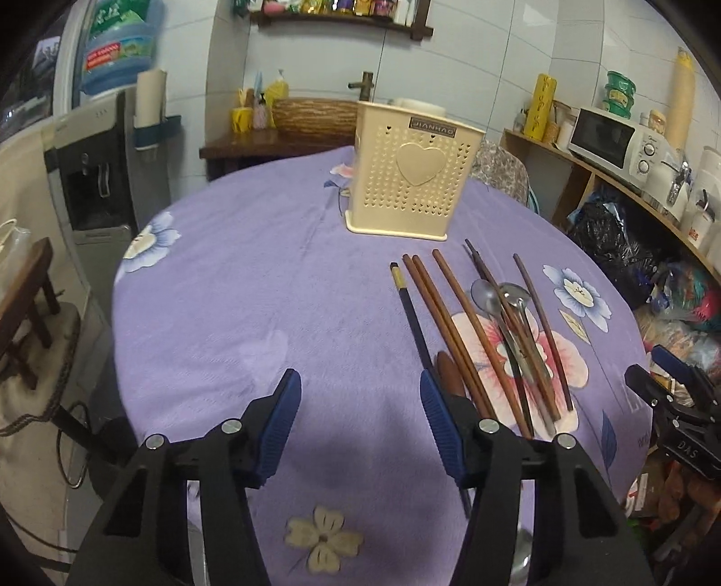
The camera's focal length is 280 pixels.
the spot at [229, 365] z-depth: 0.167 meters
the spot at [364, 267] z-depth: 0.274 meters
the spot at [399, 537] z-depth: 0.105 meters
